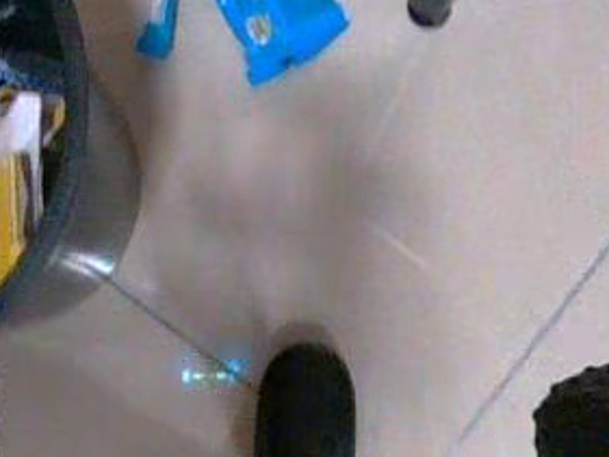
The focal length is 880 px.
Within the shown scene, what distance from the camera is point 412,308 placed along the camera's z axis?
0.604 metres

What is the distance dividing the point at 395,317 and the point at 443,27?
0.197m

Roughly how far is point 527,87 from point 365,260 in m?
0.157

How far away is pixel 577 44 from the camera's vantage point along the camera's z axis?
612mm

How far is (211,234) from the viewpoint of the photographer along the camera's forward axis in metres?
0.607

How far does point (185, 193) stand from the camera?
1.998ft

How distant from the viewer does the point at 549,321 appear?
1.977ft

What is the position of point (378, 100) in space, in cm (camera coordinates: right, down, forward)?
(4.8, -8.5, 61.0)

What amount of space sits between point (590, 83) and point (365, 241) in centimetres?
18.0

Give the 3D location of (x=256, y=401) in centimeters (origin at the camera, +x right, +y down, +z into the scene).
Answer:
(-3.4, 12.2, 60.2)

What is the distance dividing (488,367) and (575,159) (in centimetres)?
15.0

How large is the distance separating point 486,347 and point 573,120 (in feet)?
0.530

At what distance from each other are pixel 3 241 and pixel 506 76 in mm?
352

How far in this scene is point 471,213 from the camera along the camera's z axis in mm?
607

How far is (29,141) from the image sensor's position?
0.431 m

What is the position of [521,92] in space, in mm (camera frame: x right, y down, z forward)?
(142, -89, 610)

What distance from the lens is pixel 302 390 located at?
22.69 inches

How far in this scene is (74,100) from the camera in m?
0.364
